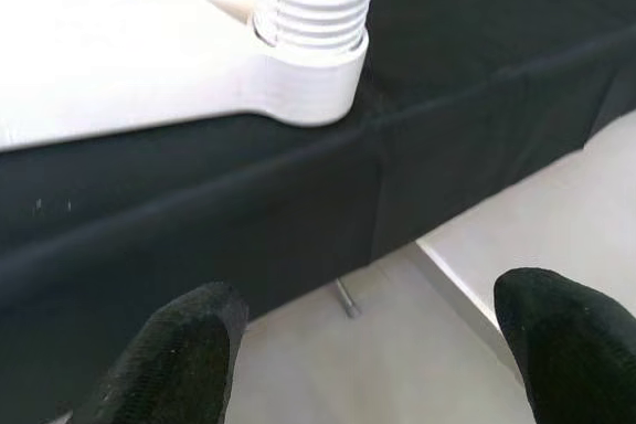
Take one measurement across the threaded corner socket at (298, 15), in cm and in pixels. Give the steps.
Physical size ≈ 5.1 cm
Endpoints: (252, 15), (366, 15)
Size in pixels = 366 − 252 = 114 px
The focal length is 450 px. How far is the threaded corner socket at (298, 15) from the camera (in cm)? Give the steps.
Depth = focal length × physical size / size in pixels = 450 × 5.1 / 114 = 20.1 cm
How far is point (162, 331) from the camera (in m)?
0.073
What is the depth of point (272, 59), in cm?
20.3
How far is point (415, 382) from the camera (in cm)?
88.5
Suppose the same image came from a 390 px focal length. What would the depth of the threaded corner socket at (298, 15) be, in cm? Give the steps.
Depth = focal length × physical size / size in pixels = 390 × 5.1 / 114 = 17.4 cm
